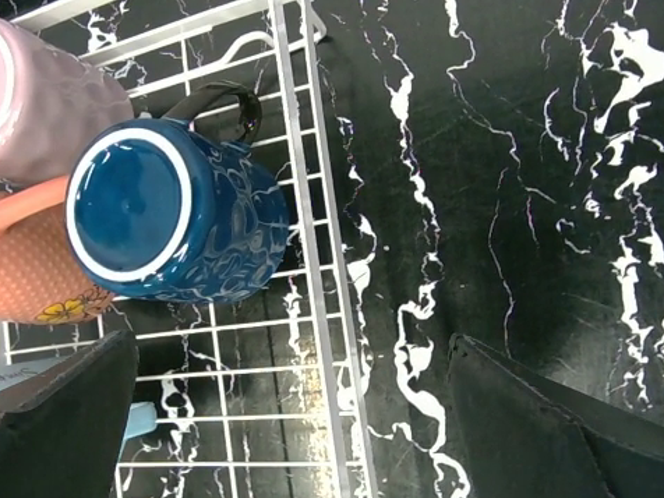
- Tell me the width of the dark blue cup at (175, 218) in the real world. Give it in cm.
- 11.0 cm.
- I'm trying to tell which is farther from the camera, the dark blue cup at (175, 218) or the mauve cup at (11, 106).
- The mauve cup.
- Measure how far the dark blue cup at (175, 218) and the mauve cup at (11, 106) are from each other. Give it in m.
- 0.116 m.
